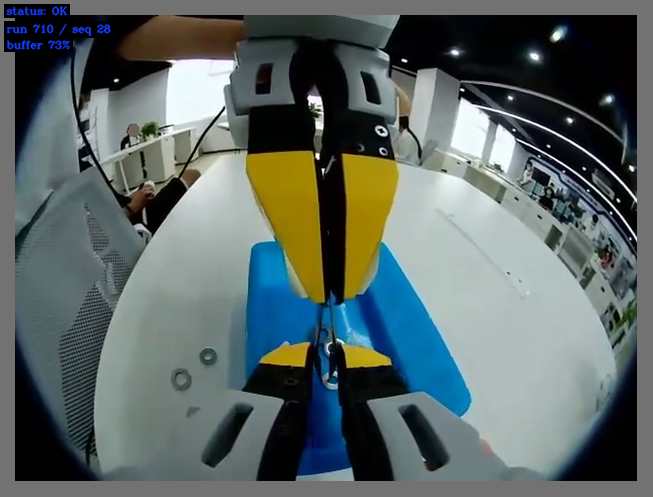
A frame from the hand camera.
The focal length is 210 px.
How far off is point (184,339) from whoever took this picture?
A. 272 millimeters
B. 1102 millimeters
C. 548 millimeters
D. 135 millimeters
D. 135 millimeters
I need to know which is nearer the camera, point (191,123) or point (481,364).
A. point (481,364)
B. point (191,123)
A. point (481,364)
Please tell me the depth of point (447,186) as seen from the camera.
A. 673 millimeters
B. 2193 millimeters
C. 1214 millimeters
A. 673 millimeters
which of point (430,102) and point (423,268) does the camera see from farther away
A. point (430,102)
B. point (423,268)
A. point (430,102)
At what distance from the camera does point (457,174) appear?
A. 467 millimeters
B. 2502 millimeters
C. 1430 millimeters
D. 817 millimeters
B. 2502 millimeters
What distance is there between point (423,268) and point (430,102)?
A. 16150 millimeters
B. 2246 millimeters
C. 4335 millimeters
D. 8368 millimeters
C. 4335 millimeters
